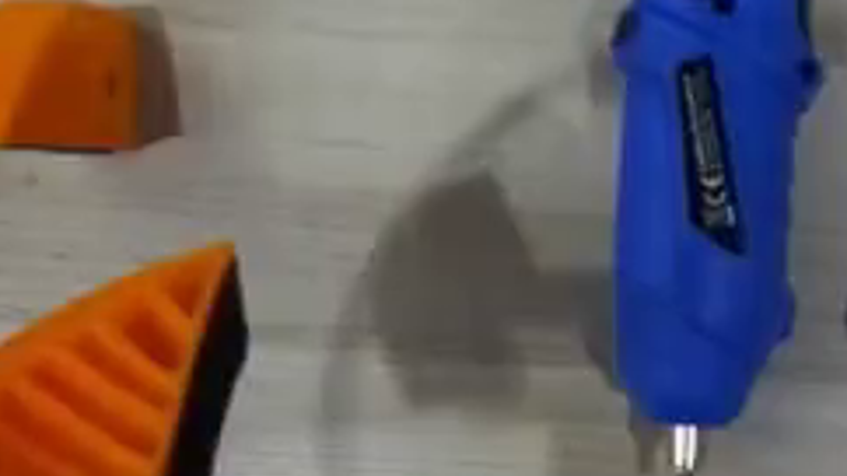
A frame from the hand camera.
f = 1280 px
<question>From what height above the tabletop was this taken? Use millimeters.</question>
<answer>The camera is at 369 millimetres.</answer>
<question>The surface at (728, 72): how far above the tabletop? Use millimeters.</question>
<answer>Its height is 41 millimetres.</answer>
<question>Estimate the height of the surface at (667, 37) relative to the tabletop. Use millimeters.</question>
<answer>It's 39 millimetres up.</answer>
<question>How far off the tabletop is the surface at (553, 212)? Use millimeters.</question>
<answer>Its height is 0 millimetres.</answer>
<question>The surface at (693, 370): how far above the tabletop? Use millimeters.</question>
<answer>It's 41 millimetres up.</answer>
